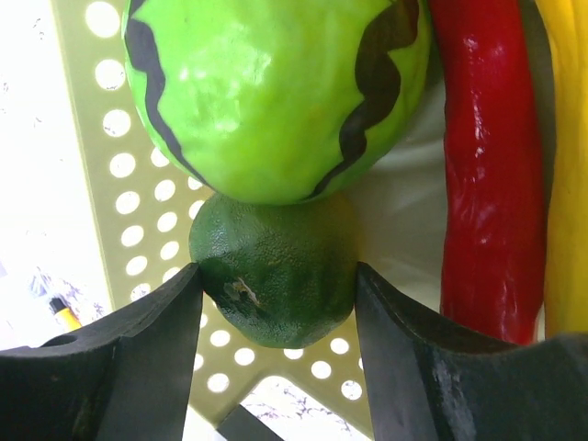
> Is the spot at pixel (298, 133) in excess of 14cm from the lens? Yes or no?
No.
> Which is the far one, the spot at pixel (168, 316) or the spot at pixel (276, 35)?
The spot at pixel (168, 316).
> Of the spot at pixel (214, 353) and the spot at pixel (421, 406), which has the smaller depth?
The spot at pixel (421, 406).
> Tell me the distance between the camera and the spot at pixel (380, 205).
Around 14.6cm.
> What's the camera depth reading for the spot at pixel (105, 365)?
Around 6.9cm.
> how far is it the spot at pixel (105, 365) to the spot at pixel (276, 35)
Around 7.0cm.
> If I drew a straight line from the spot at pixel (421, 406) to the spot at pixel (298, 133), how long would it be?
Around 6.2cm.
